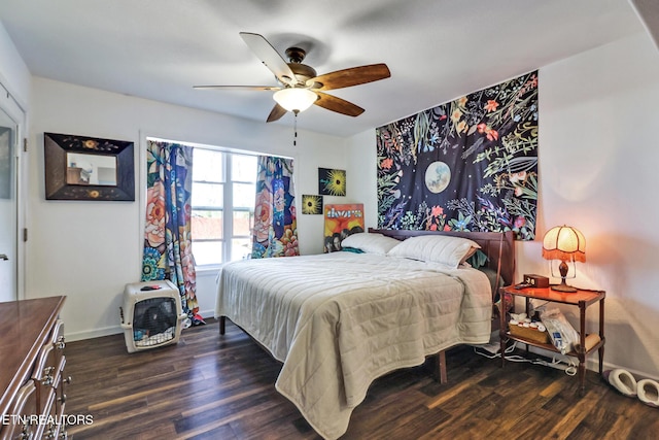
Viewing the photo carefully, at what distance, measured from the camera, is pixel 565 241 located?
2207 millimetres

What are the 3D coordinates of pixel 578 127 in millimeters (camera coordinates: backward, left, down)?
(-2426, -1991, -742)

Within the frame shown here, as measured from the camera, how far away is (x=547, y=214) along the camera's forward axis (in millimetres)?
2582

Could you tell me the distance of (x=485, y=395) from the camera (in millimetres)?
2014

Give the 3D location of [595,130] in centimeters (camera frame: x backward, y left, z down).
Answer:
(-234, -206, -69)

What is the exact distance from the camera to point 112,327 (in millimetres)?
3082

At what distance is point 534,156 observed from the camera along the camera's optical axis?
2.65m

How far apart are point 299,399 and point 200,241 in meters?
2.68

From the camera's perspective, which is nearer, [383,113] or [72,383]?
[72,383]

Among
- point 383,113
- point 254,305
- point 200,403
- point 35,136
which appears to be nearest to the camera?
point 200,403

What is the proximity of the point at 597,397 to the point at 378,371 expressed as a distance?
1.49 m

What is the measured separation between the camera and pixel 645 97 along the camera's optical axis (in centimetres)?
213

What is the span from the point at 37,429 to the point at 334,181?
3976 mm

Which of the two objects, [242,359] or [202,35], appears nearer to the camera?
[202,35]

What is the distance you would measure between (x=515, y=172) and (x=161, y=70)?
326cm

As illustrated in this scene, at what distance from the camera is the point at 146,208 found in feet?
10.8

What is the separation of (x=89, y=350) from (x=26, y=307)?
182 centimetres

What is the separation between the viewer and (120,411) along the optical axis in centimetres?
184

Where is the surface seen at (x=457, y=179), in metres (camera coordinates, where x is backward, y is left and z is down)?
(-3.24, -1.37, -0.43)

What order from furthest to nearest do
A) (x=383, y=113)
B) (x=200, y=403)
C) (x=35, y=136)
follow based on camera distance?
(x=383, y=113) → (x=35, y=136) → (x=200, y=403)

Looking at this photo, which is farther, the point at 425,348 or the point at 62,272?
the point at 62,272

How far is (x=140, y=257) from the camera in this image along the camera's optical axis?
3.24 metres

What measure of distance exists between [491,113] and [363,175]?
1.91 m
